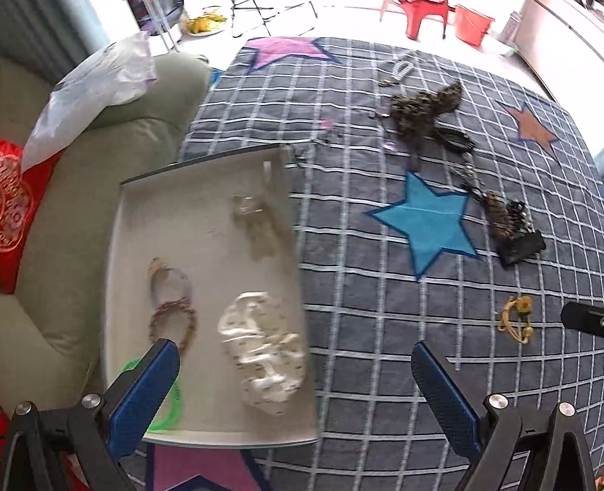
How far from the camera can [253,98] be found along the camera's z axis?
369 mm

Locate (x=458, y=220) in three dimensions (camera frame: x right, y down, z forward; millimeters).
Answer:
(176, -30, 279)

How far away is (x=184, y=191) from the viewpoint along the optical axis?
308mm

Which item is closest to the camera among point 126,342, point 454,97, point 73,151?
point 126,342

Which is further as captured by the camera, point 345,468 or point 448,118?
point 448,118

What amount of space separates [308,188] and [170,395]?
26.0 cm

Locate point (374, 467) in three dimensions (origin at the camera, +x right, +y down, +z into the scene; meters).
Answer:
(0.069, 0.203, 0.192)

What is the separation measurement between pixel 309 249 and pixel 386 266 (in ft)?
0.256

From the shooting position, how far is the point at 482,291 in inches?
9.76

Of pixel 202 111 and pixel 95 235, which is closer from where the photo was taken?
pixel 202 111

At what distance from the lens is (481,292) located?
24.8cm

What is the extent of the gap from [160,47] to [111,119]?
33.35 inches

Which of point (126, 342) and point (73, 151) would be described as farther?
point (73, 151)

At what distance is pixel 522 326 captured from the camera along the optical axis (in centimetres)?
23.0

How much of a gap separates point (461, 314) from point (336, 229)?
155mm

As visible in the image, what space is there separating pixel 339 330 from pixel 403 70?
428 mm

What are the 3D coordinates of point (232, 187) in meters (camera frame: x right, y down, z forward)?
(-0.077, -0.065, 0.304)

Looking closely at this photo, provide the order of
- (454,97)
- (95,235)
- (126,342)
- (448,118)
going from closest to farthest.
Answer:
(126,342), (454,97), (448,118), (95,235)

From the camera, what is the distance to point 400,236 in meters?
0.276

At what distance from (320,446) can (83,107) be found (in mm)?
737

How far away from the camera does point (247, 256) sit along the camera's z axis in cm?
27.3

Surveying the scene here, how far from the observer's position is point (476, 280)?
0.829 feet

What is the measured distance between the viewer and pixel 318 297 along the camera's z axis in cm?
25.6
